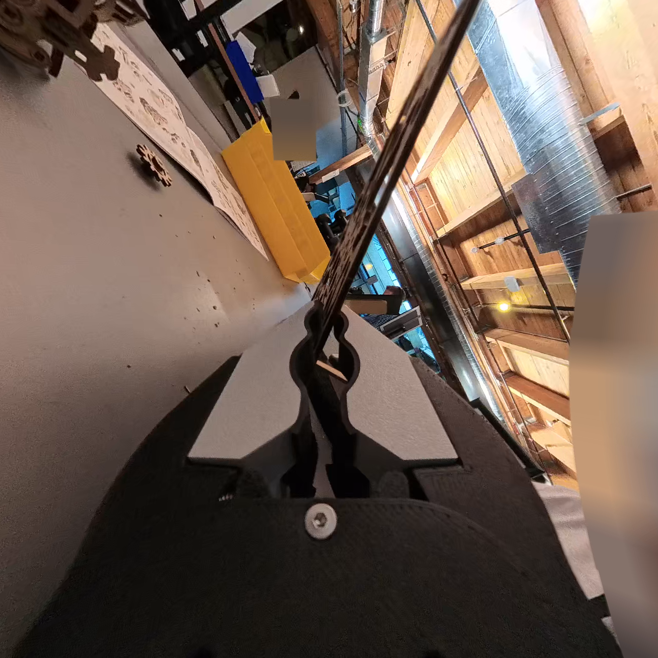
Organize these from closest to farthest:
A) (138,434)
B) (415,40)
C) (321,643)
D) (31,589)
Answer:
1. (321,643)
2. (31,589)
3. (138,434)
4. (415,40)

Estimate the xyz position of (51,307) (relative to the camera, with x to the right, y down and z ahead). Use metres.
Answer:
(-0.095, -0.007, 0.094)

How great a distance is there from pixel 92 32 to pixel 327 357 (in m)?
0.34

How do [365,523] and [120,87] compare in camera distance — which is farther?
[120,87]

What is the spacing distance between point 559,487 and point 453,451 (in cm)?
47.3

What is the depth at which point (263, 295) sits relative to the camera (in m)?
0.35

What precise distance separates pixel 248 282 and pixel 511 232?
5.10 metres

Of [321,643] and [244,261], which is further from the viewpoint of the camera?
[244,261]

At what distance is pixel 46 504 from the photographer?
70 mm

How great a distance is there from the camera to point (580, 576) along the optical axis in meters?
0.26

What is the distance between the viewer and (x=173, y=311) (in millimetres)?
157

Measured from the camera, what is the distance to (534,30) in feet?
6.31

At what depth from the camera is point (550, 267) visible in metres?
3.47

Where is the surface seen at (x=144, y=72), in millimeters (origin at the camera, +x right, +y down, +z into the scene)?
(-193, -270, 290)

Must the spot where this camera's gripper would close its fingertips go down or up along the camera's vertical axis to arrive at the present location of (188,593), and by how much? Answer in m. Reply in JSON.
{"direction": "down", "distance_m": 0.055}

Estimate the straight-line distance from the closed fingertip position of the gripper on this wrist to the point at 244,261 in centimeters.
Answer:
22.7

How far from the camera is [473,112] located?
12.569 feet

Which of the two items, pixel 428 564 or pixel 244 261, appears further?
pixel 244 261

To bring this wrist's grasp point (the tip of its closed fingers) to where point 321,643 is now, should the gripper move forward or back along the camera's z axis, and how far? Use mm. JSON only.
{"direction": "back", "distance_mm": 115}

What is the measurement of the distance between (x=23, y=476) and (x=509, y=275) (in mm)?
5165

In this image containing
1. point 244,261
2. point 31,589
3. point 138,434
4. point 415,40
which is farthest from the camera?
point 415,40

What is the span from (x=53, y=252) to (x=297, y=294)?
0.51m

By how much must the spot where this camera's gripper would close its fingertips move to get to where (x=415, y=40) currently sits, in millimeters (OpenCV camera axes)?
(1217, -4019, 3713)

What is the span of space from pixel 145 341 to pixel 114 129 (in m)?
0.17

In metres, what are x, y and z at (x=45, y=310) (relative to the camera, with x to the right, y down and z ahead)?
(-0.095, -0.006, 0.092)

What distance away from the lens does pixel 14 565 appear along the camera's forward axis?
0.06 m

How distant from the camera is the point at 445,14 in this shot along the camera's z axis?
3.46 m
